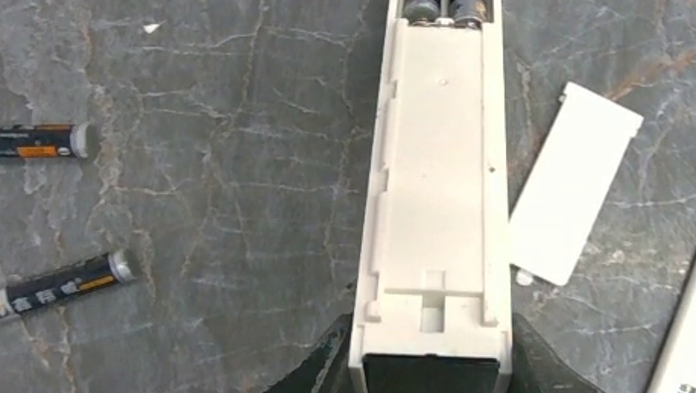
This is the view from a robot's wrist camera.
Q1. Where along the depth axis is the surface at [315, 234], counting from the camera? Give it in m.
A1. approx. 0.199 meters

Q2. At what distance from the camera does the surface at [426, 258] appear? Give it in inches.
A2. approx. 5.0 inches

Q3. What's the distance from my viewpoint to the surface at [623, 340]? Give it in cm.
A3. approx. 18.7 centimeters

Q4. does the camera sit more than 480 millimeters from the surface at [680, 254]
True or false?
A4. false

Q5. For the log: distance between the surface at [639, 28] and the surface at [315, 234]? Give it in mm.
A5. approx. 125 millimeters

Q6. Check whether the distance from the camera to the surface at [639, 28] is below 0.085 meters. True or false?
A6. false

